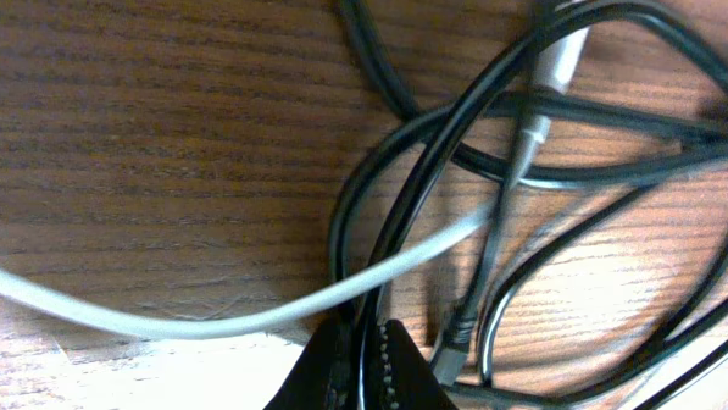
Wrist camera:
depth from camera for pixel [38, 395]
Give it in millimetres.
I'd say 78 millimeters.

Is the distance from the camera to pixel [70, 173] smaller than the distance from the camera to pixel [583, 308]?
yes

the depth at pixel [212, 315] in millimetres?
Around 83 millimeters.

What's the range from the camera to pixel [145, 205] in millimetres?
It's 69 millimeters away.

